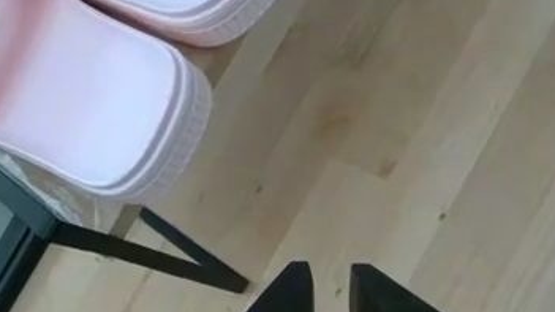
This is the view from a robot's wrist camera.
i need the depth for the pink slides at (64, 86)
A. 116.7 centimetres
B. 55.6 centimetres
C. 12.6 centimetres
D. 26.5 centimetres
D
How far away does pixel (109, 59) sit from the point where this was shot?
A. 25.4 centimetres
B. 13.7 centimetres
A
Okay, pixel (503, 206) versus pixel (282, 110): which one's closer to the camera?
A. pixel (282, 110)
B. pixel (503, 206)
B
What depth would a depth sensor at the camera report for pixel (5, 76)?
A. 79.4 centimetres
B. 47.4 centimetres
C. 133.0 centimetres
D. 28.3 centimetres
D
